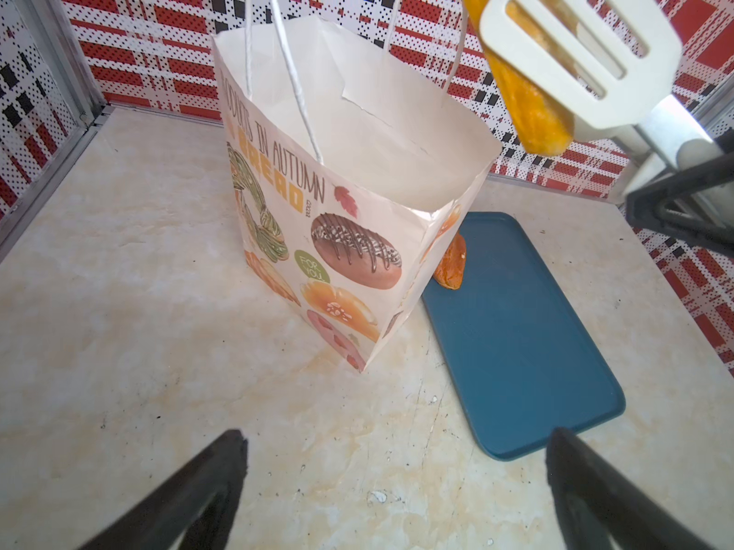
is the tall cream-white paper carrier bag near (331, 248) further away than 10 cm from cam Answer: yes
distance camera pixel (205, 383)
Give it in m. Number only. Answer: 0.353
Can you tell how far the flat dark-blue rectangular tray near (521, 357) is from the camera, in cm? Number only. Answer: 44.0
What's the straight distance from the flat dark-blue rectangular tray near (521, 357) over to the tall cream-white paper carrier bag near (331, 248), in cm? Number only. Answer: 35.2
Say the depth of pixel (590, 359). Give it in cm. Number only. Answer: 46.3
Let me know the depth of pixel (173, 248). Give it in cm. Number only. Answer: 43.5
